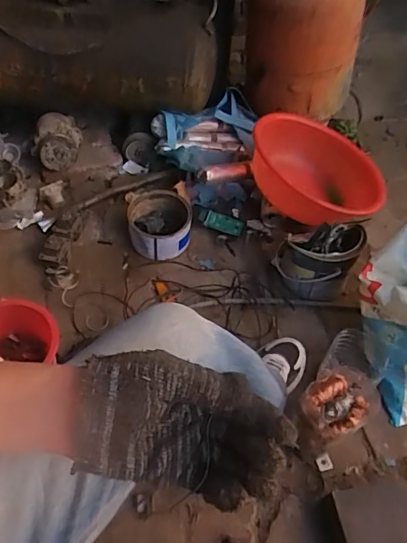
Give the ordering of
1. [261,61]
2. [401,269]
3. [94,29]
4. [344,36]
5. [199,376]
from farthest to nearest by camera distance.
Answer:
[261,61]
[344,36]
[94,29]
[401,269]
[199,376]

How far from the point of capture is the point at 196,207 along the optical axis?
1.162 meters

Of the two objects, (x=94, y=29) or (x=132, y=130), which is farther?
(x=132, y=130)

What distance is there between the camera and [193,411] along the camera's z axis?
1.066ft

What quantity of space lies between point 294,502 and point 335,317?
0.380 metres

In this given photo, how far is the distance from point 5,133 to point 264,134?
0.719 metres

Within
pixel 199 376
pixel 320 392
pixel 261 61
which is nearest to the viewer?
pixel 199 376

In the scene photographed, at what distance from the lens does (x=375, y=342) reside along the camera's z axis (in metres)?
0.950

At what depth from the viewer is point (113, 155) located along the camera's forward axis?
51.81 inches

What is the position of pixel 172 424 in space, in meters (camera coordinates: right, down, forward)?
(-0.022, 0.104, 0.324)

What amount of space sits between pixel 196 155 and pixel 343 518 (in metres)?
0.882

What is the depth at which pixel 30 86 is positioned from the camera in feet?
3.578

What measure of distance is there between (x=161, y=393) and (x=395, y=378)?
0.742 m

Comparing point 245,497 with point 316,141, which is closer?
point 245,497

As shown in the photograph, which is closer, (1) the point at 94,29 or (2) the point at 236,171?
(1) the point at 94,29

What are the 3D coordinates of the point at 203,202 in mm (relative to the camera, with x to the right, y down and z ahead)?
(0, -184, 1218)

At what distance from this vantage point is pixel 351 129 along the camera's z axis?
1.485 meters

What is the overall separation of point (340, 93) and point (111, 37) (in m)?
0.673

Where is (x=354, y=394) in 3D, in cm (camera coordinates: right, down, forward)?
(24.7, 19.9, 78.6)

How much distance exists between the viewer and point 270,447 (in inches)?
11.66

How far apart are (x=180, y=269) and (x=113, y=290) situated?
0.536 ft

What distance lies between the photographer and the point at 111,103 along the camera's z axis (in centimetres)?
115.2

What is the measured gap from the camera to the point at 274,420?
0.302 meters
